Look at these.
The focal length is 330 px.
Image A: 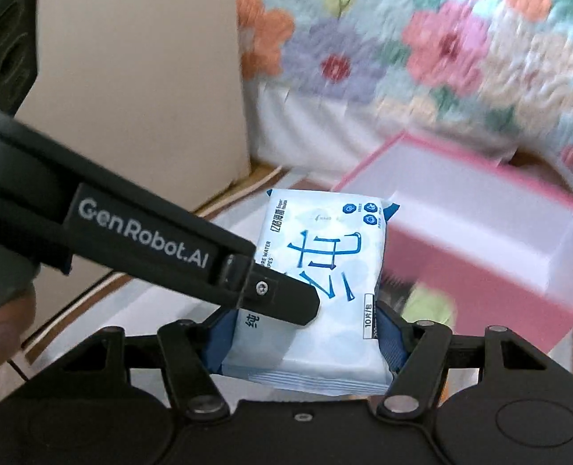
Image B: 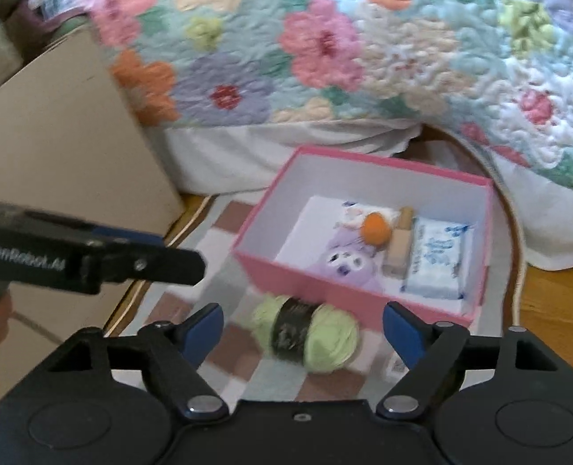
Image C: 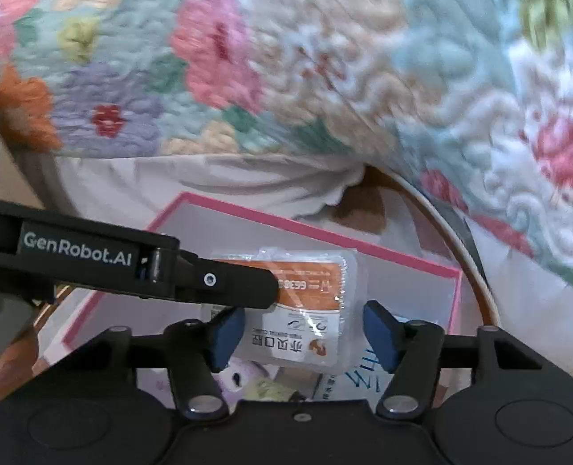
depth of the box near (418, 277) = 10 inches
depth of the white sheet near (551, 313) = 7 inches
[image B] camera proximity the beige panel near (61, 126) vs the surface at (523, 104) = the surface at (523, 104)
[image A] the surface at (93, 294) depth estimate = 15 inches
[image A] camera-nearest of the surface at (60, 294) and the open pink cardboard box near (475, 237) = the surface at (60, 294)
